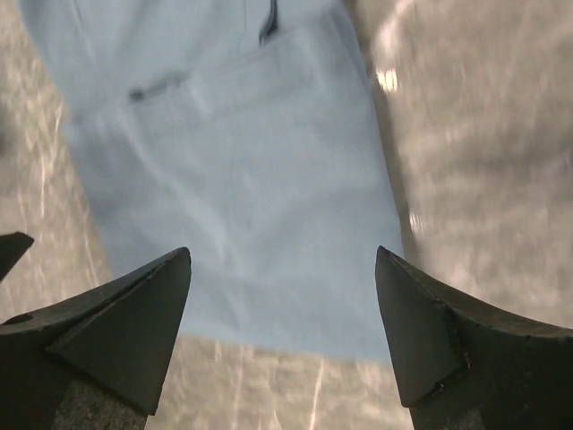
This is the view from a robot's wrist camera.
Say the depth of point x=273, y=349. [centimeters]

30 cm

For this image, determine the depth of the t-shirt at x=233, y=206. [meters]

0.27 m

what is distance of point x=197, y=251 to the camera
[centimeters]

31 cm

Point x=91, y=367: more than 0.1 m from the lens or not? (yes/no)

No

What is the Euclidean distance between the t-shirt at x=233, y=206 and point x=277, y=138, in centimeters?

7 cm

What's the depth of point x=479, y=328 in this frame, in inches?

3 in

